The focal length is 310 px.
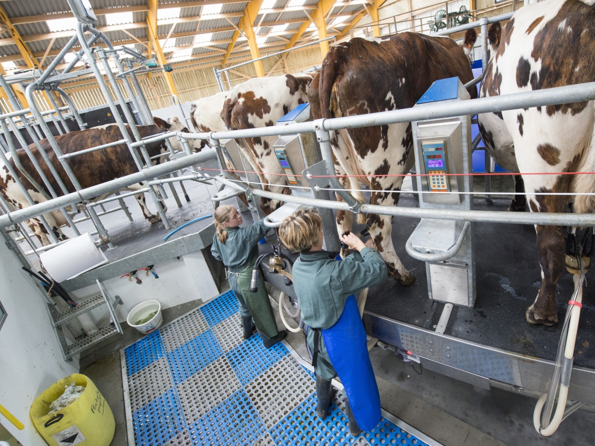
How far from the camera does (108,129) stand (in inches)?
186

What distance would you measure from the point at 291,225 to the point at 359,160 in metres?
0.81

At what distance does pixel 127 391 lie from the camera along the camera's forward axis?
3.00 m

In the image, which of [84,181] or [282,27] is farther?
[282,27]

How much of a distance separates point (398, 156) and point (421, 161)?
0.62m

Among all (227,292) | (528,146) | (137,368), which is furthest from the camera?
(227,292)

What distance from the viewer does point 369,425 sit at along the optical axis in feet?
6.67

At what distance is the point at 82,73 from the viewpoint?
3931 mm

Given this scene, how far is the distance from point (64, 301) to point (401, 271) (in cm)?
406

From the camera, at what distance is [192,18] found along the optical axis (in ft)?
44.5

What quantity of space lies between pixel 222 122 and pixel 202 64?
18.4 metres

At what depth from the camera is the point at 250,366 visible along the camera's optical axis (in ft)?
9.60

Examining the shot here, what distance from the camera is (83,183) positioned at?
14.9ft

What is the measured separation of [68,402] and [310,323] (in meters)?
2.18

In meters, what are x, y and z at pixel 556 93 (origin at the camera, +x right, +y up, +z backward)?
(0.80, 0.40, -0.97)

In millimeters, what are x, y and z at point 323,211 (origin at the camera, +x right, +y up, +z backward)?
(234, 101, -2751)

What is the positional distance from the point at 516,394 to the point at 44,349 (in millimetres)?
4085

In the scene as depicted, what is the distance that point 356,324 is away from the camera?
74.6 inches

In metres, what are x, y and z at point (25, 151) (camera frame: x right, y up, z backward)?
(-3.90, 1.03, -4.32)

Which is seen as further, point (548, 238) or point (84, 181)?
point (84, 181)

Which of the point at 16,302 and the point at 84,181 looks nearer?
the point at 16,302

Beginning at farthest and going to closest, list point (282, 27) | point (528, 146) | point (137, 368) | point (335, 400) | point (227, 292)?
point (282, 27), point (227, 292), point (137, 368), point (335, 400), point (528, 146)

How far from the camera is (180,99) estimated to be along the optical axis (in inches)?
789
